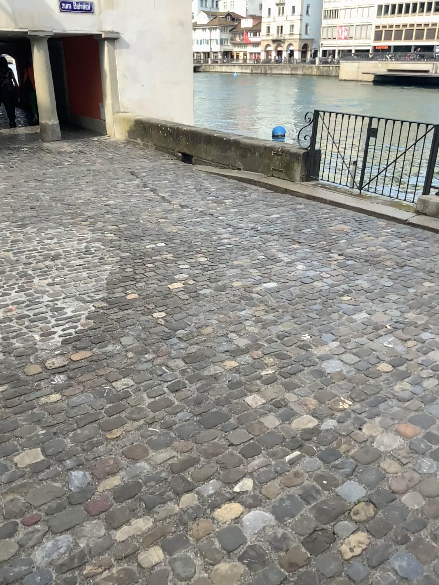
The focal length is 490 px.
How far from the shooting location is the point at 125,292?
11.9ft

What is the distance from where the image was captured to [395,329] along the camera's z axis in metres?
3.19

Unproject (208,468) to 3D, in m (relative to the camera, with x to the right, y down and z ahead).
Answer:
(-0.04, 0.76, 2.03)

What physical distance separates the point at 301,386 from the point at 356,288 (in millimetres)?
1503

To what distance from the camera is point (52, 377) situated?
2.62 m

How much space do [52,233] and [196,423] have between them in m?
3.23

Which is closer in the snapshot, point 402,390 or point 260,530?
point 260,530

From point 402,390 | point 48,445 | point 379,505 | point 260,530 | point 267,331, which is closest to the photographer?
point 260,530

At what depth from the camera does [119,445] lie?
2.14 metres

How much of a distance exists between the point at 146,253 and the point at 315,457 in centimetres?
278

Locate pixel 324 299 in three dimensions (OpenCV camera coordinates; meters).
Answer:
(0.79, 0.10, 3.63)

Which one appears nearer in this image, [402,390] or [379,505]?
[379,505]

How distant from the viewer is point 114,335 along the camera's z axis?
3027 mm

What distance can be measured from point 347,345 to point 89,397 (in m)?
1.56

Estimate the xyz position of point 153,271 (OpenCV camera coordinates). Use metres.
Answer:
(-0.55, -0.12, 4.04)

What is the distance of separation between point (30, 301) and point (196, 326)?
4.10ft

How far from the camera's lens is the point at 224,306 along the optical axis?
3477mm

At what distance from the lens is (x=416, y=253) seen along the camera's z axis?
15.4 ft

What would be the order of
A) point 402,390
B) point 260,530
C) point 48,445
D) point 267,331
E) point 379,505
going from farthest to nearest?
1. point 267,331
2. point 402,390
3. point 48,445
4. point 379,505
5. point 260,530

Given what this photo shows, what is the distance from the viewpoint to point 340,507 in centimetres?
184

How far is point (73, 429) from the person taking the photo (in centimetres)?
223

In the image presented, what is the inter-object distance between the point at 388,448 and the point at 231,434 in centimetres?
70

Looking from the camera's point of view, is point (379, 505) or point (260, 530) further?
point (379, 505)
